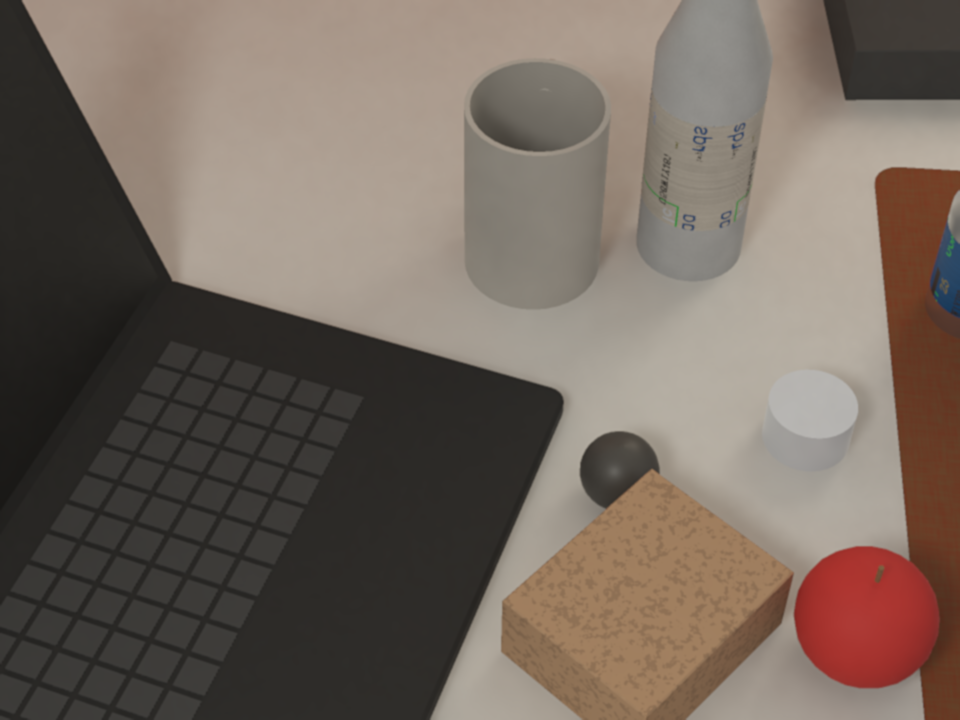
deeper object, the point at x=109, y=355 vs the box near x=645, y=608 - The point at x=109, y=355.
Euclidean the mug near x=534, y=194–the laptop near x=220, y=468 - 21.2 cm.
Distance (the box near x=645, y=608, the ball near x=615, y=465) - 8.8 cm.
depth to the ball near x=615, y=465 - 85.3 cm.
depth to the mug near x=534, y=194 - 90.3 cm.
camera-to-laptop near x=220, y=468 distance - 88.1 cm.
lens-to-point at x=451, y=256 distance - 99.6 cm.
